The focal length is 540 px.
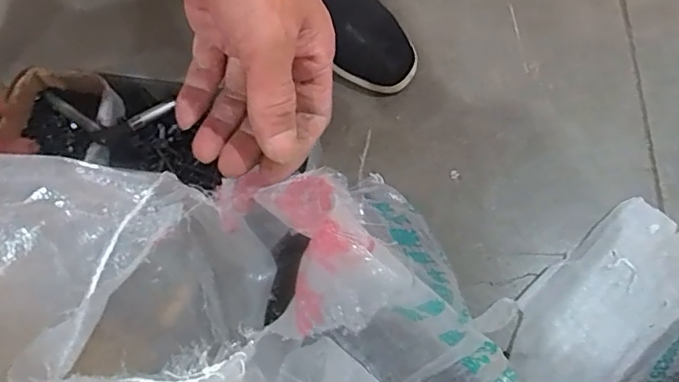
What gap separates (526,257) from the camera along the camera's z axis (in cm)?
55.5

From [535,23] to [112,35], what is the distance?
521mm

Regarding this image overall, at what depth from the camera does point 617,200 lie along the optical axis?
0.563m

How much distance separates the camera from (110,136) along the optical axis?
1.779 ft

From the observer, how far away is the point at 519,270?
55.1 centimetres

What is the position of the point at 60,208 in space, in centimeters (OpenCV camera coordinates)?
(-17.6, 1.2, 35.4)

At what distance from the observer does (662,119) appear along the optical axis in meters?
0.605

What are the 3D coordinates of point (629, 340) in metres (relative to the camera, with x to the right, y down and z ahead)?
(0.284, 0.146, 0.502)

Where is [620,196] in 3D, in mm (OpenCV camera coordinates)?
(306, 6, 564)

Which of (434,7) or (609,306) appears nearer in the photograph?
(609,306)

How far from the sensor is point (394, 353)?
0.413 meters

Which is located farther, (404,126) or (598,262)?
(404,126)

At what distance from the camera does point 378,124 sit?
627mm

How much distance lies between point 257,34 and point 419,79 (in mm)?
415

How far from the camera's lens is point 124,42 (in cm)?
69.0

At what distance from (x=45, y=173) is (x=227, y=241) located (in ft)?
0.502

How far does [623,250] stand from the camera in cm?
52.4

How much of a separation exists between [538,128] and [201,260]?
39.3 cm

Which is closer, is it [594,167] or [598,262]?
[598,262]

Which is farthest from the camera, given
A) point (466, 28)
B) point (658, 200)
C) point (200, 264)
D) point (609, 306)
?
point (466, 28)

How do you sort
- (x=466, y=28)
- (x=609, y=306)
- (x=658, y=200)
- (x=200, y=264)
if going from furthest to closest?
(x=466, y=28) > (x=658, y=200) > (x=609, y=306) > (x=200, y=264)

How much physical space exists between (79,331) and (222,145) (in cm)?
16.6

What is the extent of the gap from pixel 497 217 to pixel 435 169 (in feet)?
0.289
